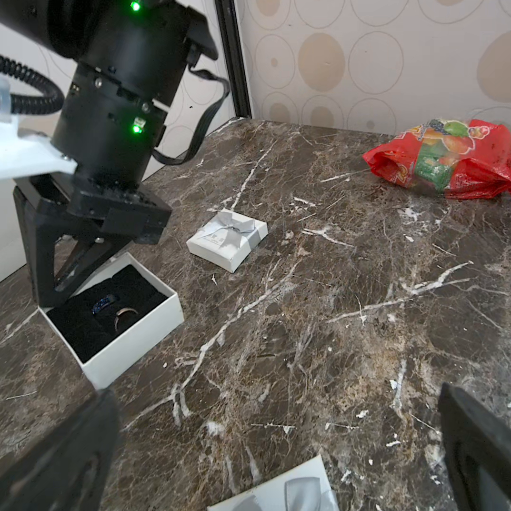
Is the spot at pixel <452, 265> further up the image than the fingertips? yep
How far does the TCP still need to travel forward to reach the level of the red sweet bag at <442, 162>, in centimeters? 34.7
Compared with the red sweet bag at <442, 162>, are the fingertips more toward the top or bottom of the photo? bottom
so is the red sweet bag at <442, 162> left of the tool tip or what nope
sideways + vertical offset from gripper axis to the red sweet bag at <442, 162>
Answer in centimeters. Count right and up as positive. [21.7, -3.6]
